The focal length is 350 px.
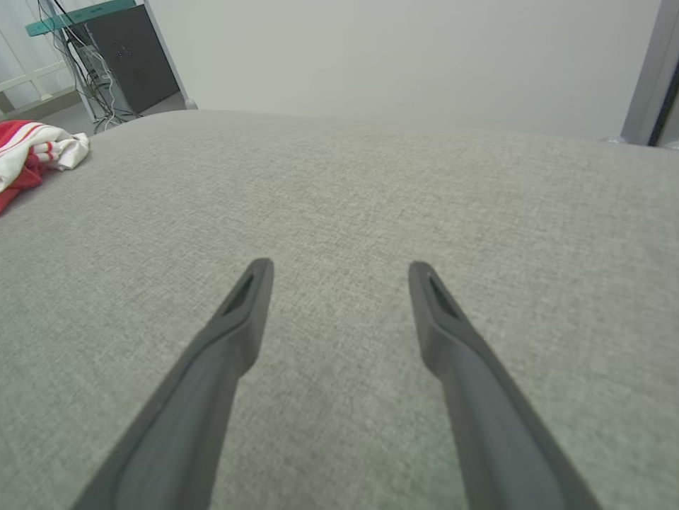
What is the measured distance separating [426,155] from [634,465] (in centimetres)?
18.8

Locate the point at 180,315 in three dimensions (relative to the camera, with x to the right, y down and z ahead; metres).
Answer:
(-0.066, 0.025, 0.146)

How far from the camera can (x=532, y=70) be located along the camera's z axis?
44.4 cm

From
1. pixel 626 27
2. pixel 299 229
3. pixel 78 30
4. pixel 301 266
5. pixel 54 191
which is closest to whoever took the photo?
pixel 301 266

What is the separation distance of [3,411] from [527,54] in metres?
0.581

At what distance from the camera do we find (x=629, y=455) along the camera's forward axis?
3.17 inches

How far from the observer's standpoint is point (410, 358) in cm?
11.2

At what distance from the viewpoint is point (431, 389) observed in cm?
10.3

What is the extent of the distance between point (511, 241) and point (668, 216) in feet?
0.238

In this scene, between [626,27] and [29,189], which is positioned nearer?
[29,189]

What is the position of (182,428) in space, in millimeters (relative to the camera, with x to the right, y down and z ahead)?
(-28, 31, 61)

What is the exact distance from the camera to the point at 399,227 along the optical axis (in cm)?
16.5

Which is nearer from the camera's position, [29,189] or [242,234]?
[242,234]

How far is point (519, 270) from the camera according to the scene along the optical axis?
0.132 meters

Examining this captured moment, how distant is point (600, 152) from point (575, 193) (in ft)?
0.205

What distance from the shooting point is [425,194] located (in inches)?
7.28

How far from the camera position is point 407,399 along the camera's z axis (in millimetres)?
102

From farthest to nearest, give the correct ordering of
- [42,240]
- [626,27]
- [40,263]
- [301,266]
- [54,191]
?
[626,27] > [54,191] > [42,240] > [40,263] > [301,266]

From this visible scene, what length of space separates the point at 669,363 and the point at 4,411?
0.744ft

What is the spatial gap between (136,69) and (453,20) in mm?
1849

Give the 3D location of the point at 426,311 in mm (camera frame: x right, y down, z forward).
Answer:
(22, 14, 87)

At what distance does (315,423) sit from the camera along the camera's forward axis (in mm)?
102

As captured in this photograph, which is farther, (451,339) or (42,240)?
(42,240)
